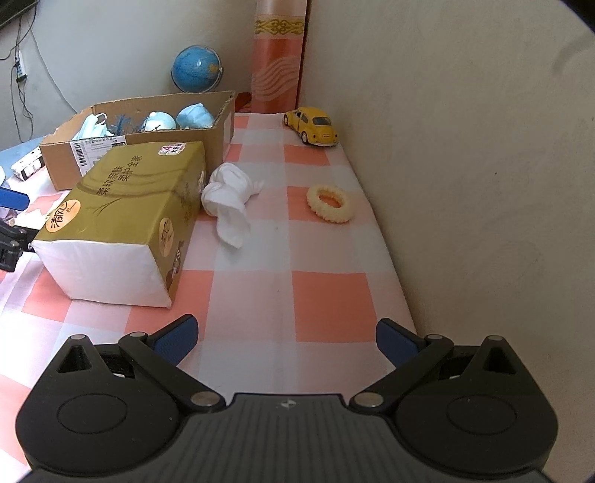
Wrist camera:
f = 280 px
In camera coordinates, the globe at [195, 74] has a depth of 83.9cm.
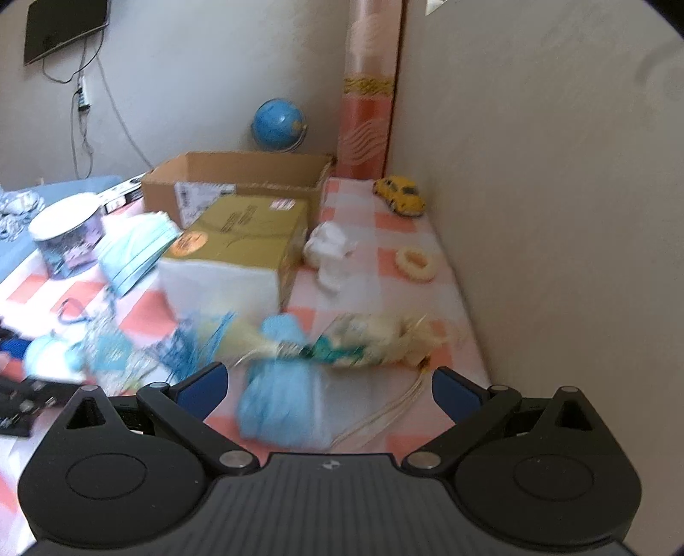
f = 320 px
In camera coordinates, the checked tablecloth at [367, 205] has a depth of 46.3cm.
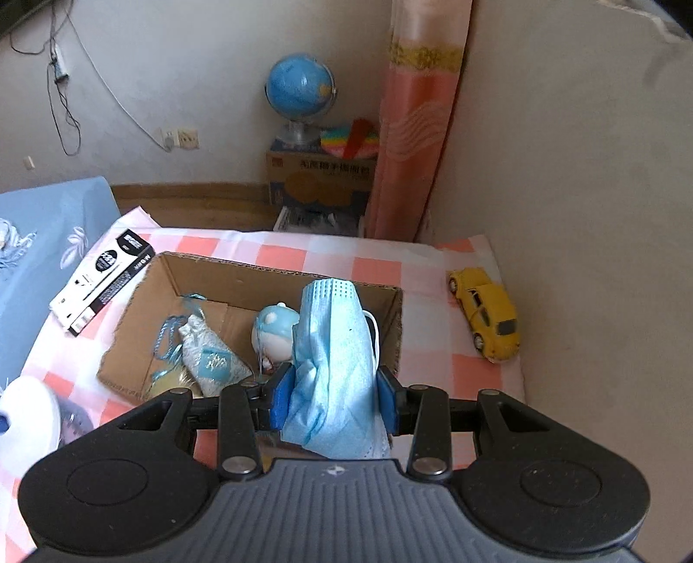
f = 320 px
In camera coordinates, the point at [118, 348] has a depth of 21.9cm.
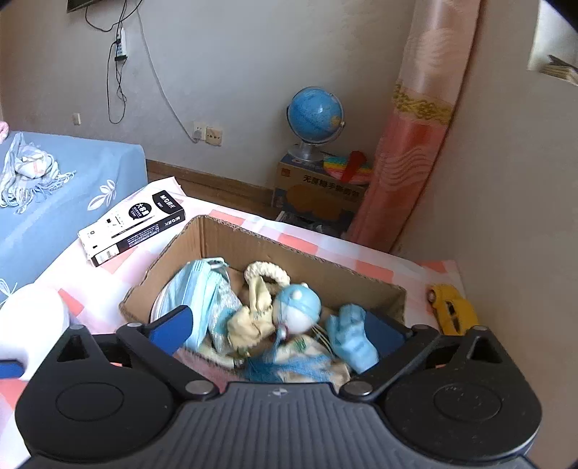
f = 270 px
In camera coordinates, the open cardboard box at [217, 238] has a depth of 29.0cm.
